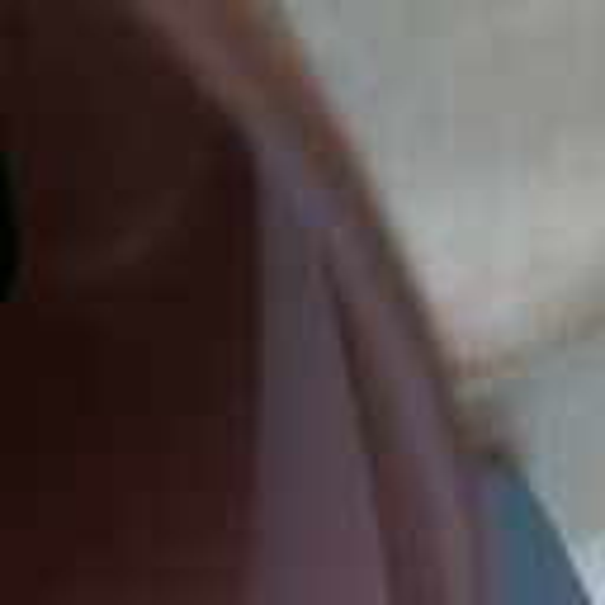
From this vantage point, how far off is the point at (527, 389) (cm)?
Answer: I'd estimate 19.0 centimetres.
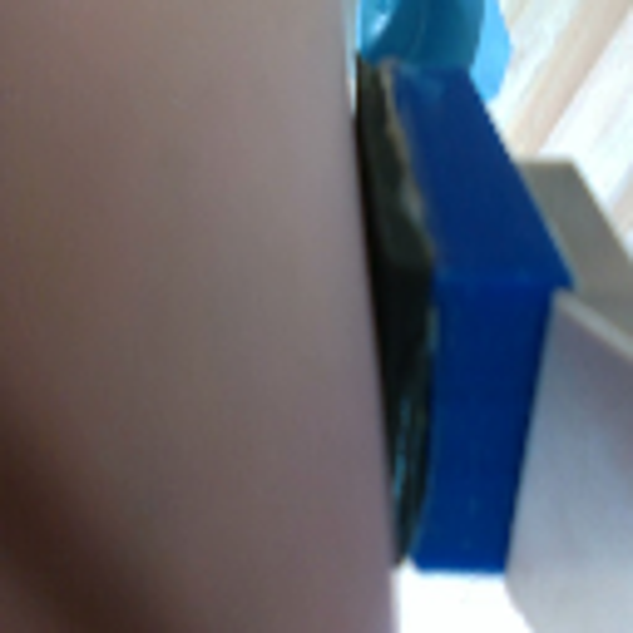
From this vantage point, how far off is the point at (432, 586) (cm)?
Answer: I'd estimate 58.9 centimetres.
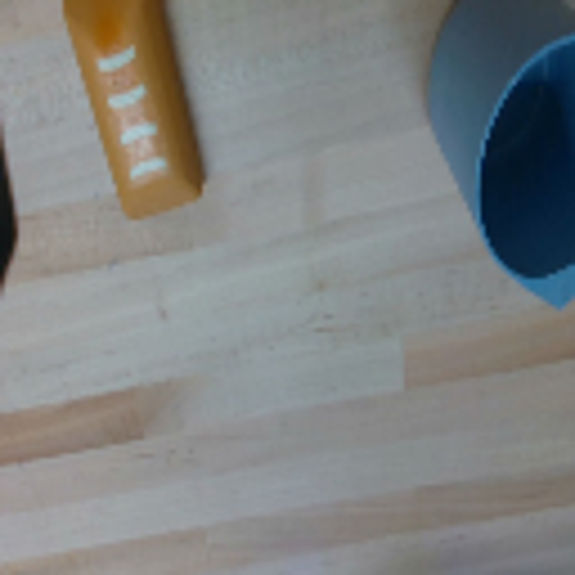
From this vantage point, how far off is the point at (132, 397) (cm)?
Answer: I'd estimate 40.4 centimetres.
